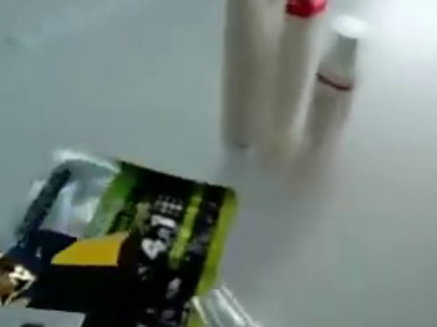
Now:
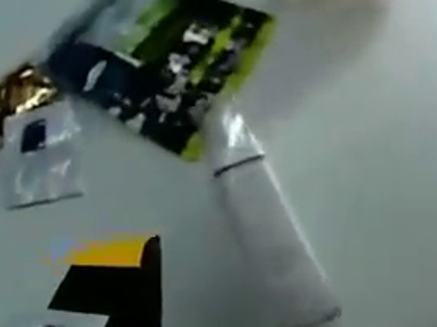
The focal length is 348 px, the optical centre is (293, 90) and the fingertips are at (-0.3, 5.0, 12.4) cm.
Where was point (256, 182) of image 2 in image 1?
out of view
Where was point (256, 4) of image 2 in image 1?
[212, 178]
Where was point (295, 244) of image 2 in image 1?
out of view
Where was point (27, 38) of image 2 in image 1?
out of view
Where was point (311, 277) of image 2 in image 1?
out of view
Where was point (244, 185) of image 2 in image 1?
out of view
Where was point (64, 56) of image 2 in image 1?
[32, 242]
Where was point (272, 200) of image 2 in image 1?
out of view
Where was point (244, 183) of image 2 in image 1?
out of view
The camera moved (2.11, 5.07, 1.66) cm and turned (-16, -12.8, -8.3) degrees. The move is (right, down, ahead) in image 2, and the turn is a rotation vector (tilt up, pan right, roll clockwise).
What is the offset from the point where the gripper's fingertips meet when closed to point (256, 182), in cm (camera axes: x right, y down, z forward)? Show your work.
In image 1: out of view, so can't triangulate
Depth: about 15.5 cm
Right of the camera = (x - centre x) * depth / focal length = (256 - 293) * 15.5 / 348 = -1.6 cm
Down from the camera = (y - centre y) * depth / focal length = (182 - 90) * 15.5 / 348 = 4.1 cm
Offset = (right, down, depth) - fingertips = (-1.6, 4.1, 15.5) - (-0.3, 5.0, 12.4) = (-1.3, -0.9, 3.1) cm
If I closed now, would that point be between the fingertips? no
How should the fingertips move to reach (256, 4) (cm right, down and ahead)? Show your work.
In image 1: (212, 178)
Lens distortion: small
Corrected for the turn = (212, 178) rotated by (16, 12.8, 8.3) degrees = (288, 72)
Disparity in y = 72 - 4 = 68 px
Pixels from centre = 72 - 90 = -18 px
Depth = (focal length * move down - pixels from centre * move ahead) / disparity = (348 * 5.07 - (-18) * 1.66) / 68 = (1764.36 - (-29.88)) / 68 = 1794.24 / 68 = 26.4 cm
Right of the camera: about -2.9 cm
Down from the camera: about -6.7 cm
Offset = (right, down, depth) - fingertips = (-2.9, -6.7, 26.4) - (-0.3, 5.0, 12.4) = (-2.6, -11.7, 14.0) cm
If I closed now, would that point be between the fingertips? no
